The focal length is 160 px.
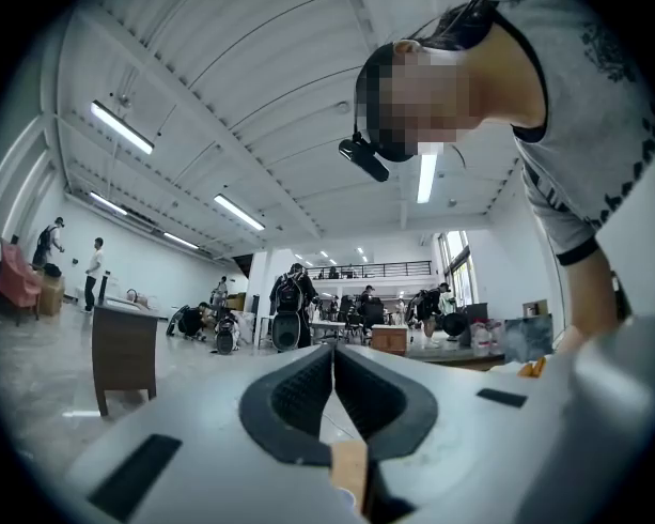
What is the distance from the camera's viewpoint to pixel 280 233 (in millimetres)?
4144

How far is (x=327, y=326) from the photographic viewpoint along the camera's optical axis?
291.6 centimetres

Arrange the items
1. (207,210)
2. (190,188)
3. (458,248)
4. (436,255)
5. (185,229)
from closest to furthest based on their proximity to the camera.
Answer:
(190,188)
(207,210)
(185,229)
(458,248)
(436,255)

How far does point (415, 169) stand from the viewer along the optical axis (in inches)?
77.24

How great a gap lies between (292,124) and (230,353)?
3.82 meters

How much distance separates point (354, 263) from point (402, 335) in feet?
14.64

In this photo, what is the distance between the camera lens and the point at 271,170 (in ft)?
7.21

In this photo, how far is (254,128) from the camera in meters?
1.54

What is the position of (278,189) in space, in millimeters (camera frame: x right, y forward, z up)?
(-813, 2469, 1196)

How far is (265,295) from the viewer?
157.78 inches

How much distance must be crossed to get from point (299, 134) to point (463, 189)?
2704 mm

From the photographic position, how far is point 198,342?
2753mm

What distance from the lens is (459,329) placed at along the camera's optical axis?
2.50 metres

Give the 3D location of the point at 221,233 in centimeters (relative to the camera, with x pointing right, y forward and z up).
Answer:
(-310.2, 419.2, 84.0)

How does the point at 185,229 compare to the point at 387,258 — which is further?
the point at 387,258

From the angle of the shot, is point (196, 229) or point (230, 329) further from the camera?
point (196, 229)

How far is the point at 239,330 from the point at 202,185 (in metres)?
3.28

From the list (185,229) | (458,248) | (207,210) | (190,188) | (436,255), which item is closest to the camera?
(190,188)

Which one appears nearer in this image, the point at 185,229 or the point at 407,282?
the point at 185,229

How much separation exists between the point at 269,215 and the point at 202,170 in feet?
5.27

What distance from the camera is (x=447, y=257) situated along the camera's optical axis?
553.5 centimetres

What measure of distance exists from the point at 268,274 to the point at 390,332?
3.27 m

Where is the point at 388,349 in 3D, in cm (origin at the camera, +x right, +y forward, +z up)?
(102.4, 240.0, -147.0)
